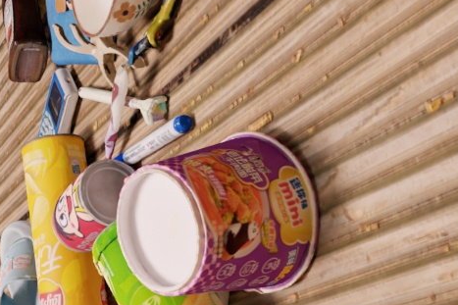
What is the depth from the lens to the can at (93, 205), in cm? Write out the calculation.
Edges: (124, 162), (60, 241)
True span parallel to the image plane ~ 9.6 cm
Apparent span = sqrt((124 - 60)**2 + (241 - 162)**2) = 102 px
Focal length ~ 900 px
Depth = focal length * true span / apparent span = 900 * 9.6 / 102 = 84.7 cm
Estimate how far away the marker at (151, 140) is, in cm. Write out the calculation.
Edges: (121, 161), (193, 117)
True span parallel to the image plane ~ 7.5 cm
Apparent span = sqrt((193 - 121)**2 + (161 - 117)**2) = 84 px
Depth = focal length * true span / apparent span = 900 * 7.5 / 84 = 80.4 cm
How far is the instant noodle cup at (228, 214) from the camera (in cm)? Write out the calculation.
Edges: (116, 214), (318, 214)
True span parallel to the image plane ~ 13.5 cm
Apparent span = 318 - 116 = 202 px
Depth = focal length * true span / apparent span = 900 * 13.5 / 202 = 60.1 cm
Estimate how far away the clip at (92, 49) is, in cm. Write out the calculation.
Edges: (53, 23), (129, 91)
True span parallel to the image plane ~ 9.6 cm
Apparent span = sqrt((129 - 53)**2 + (91 - 23)**2) = 102 px
Depth = focal length * true span / apparent span = 900 * 9.6 / 102 = 84.7 cm
